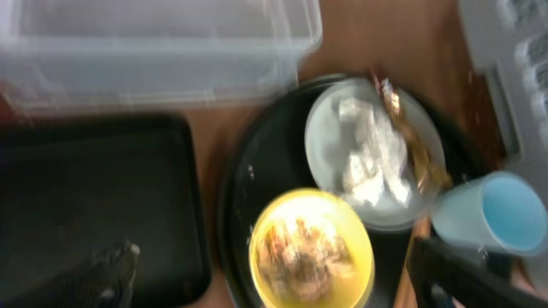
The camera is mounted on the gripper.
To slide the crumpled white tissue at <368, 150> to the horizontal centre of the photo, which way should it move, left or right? left
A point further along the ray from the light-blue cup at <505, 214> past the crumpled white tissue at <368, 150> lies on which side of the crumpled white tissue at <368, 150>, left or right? left
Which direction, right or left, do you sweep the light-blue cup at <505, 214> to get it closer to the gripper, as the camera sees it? left
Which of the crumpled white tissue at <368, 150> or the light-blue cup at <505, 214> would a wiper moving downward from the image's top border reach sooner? the crumpled white tissue
